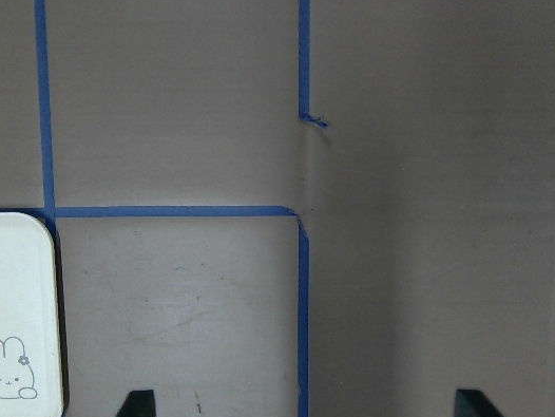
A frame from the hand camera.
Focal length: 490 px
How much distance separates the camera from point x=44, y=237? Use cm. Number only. 45.7
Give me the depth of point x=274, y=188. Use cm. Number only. 45.7
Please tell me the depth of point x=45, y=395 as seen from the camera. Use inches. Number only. 18.6
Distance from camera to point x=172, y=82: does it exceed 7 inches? Yes
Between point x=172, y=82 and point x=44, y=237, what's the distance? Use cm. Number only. 18.7
